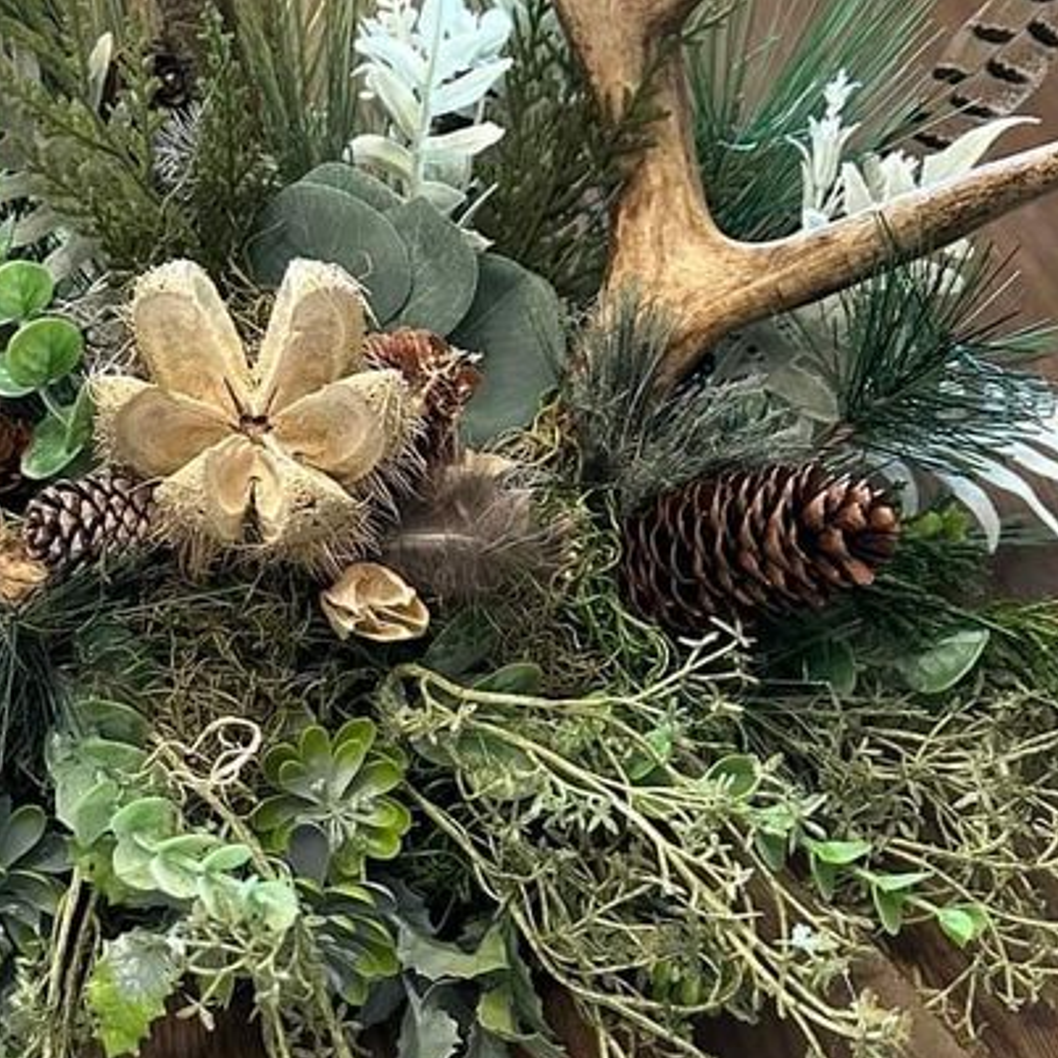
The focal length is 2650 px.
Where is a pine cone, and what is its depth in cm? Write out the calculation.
Location: (754, 546)
Edges: (622, 572), (896, 517)
Apparent size = √((896 - 622)² + (572 - 517)²) = 279 px
Physical size ≈ 7.9 cm
Distance from the camera = focal length · physical size / apparent size = 2650 · 7.9 / 279 = 75.0 cm
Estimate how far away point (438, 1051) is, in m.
0.73
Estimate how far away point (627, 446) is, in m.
0.79
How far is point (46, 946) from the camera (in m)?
0.73
